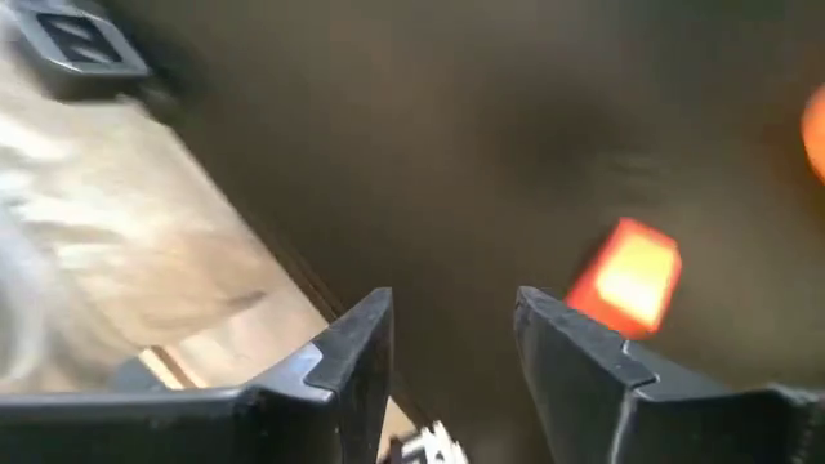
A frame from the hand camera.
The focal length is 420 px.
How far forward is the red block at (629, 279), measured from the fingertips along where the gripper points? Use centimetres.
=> Approximately 8.9 centimetres.
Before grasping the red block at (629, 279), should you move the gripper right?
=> Yes.
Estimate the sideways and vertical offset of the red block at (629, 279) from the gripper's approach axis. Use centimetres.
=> Right: 9.2 centimetres, down: 3.8 centimetres.
